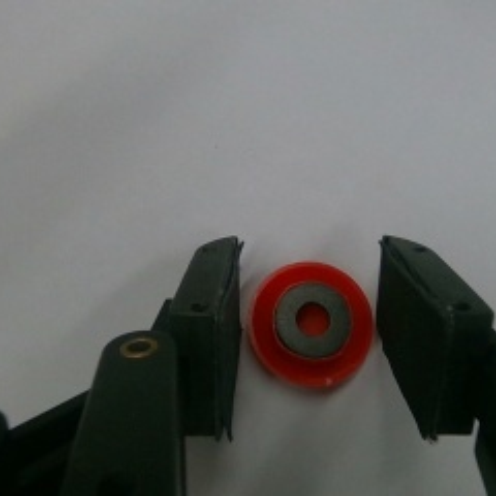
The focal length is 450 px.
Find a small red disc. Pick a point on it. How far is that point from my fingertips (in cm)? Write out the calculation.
Where the fingertips would meet: pixel (303, 278), depth ≈ 11.4 cm
Small red disc: pixel (311, 373), depth ≈ 10.0 cm
Ahead = object depth - fingertip depth = 10.0 - 11.4 = -1.4 cm
Right of the fingertips ≈ 0.1 cm
Down from the fingertips ≈ 2.0 cm
Total distance = √(ahead² + right² + down²) = √((-1.4)² + 0.1² + 2.0²) = 2.4 cm
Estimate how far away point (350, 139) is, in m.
0.131
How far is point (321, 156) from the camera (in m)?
0.129
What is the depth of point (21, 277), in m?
0.110
